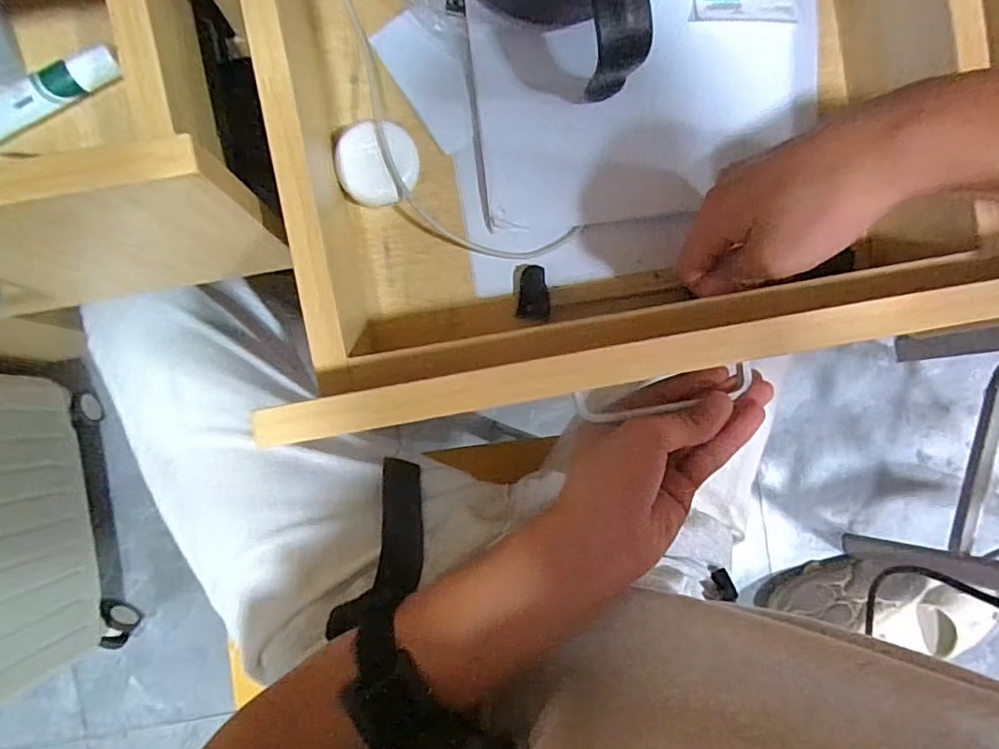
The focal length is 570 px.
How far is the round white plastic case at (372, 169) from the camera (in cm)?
34.3
